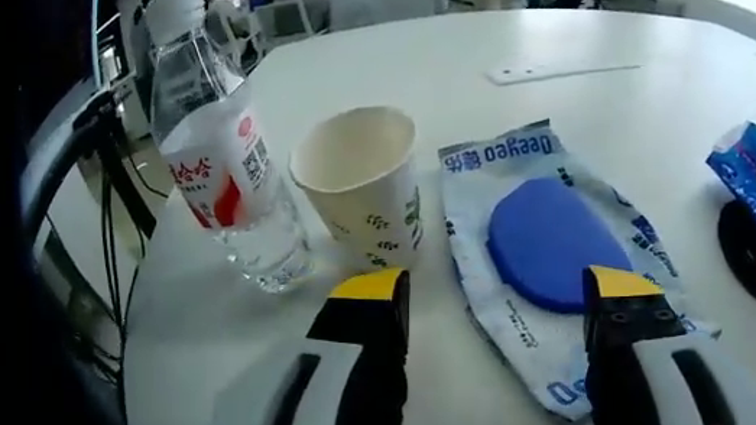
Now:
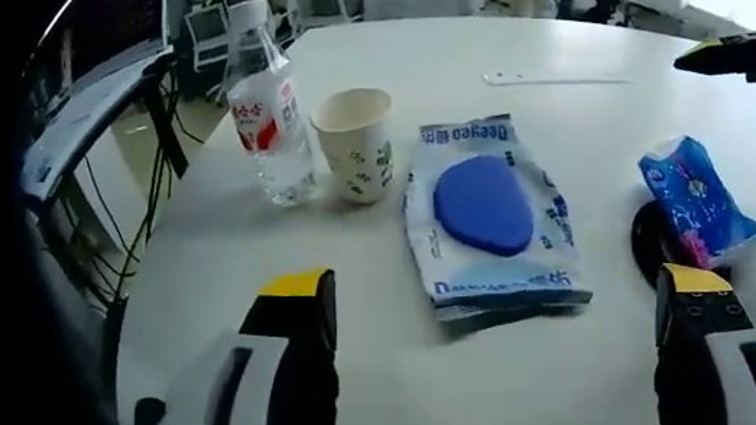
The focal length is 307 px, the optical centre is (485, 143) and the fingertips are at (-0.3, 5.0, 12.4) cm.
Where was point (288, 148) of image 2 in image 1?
[264, 214]
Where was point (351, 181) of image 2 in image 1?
[372, 253]
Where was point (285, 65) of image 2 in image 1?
[239, 88]
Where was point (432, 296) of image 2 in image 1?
[554, 411]
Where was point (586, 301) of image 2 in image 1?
[715, 341]
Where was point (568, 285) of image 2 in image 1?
[695, 330]
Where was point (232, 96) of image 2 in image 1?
[167, 149]
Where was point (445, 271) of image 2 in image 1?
[552, 362]
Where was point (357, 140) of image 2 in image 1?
[375, 198]
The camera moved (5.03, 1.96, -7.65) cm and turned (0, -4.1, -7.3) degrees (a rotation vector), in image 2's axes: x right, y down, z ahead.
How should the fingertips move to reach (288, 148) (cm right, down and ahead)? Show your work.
Same point in image 1: (264, 214)
Lens distortion: too large to triangulate
Depth by eye ≈ 20.5 cm
Right of the camera ≈ -15.5 cm
Down from the camera ≈ 0.4 cm
Offset = (right, down, depth) - fingertips = (-15.5, 0.4, 20.5) - (-0.3, 5.0, 12.4) = (-15.2, -4.6, 8.1) cm
Between the fingers? no
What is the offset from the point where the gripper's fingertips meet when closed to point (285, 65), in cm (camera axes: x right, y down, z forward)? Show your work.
Same point in image 1: (239, 88)
Lens distortion: too large to triangulate
Depth by eye ≈ 19.1 cm
Right of the camera ≈ -15.2 cm
Down from the camera ≈ -5.9 cm
Offset = (right, down, depth) - fingertips = (-15.2, -5.9, 19.1) - (-0.3, 5.0, 12.4) = (-14.9, -10.9, 6.7) cm
Between the fingers? no
